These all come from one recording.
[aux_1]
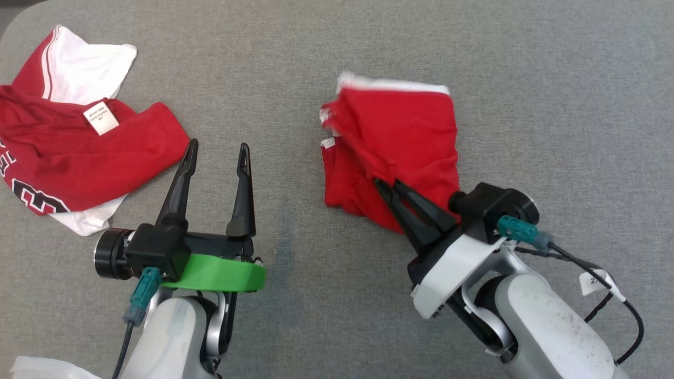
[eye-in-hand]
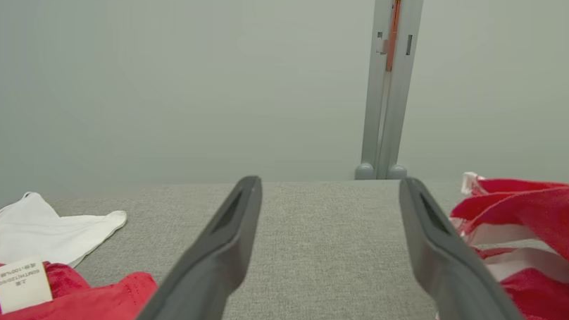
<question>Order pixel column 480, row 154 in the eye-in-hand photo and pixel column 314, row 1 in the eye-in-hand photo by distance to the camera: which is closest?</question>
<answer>Pixel column 314, row 1 in the eye-in-hand photo</answer>
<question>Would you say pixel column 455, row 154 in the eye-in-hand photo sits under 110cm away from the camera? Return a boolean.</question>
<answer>True</answer>
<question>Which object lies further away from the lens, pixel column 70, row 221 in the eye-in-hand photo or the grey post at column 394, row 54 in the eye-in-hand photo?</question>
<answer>The grey post at column 394, row 54 in the eye-in-hand photo</answer>
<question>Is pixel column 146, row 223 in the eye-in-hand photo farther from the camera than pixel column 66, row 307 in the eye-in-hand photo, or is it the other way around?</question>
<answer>Pixel column 146, row 223 in the eye-in-hand photo</answer>
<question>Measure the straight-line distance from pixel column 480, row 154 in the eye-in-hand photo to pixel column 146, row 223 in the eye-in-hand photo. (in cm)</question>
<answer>About 64.8cm</answer>
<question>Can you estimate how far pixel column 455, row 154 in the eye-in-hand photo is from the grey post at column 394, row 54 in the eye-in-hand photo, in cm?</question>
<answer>About 25.1cm</answer>
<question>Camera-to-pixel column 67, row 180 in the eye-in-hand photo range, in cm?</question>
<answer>About 73.9cm</answer>
